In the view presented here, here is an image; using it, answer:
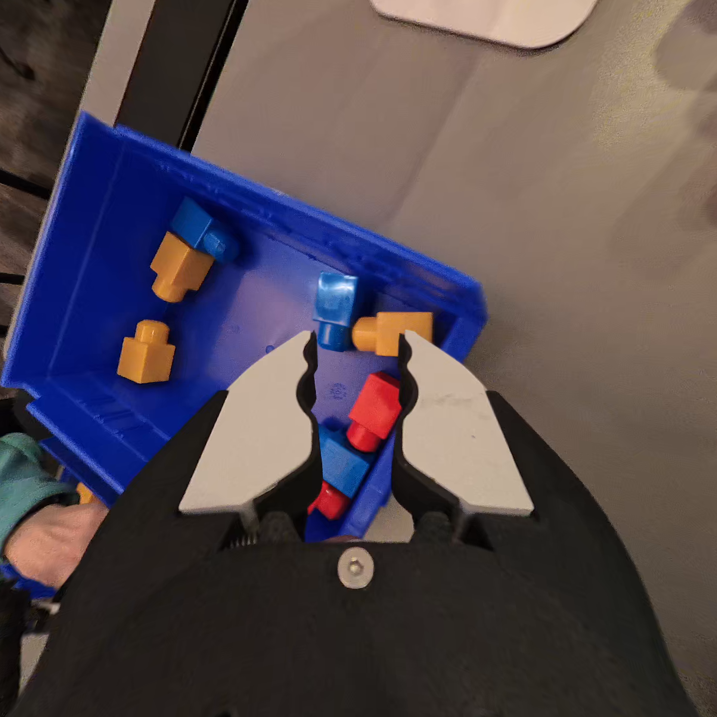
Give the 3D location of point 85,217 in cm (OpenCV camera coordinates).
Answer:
(-20.5, -10.5, 22.5)

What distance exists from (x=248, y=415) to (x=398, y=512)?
20.9 cm

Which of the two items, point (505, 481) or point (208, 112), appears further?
point (208, 112)

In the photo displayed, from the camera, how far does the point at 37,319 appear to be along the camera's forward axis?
23.0 centimetres

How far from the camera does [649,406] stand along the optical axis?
0.198m

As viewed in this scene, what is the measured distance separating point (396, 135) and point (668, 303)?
227 millimetres

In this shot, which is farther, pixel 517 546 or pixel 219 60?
pixel 219 60

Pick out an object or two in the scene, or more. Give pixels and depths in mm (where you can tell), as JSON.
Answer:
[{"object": "yellow block", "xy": [392, 332]}, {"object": "blue bin", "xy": [272, 202], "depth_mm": 161}]

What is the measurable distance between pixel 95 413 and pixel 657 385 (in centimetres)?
40.9

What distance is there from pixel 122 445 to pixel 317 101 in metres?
0.323

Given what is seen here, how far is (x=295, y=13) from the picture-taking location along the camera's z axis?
264 mm

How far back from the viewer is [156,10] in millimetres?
308

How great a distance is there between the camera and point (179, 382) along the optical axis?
31.0 centimetres

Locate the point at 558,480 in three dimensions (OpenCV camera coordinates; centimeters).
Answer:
(4.4, 2.7, 6.7)

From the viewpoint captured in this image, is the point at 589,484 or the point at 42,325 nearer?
the point at 589,484

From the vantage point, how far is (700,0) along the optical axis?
185 millimetres

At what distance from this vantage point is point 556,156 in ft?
0.689

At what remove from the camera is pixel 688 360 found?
7.55 inches
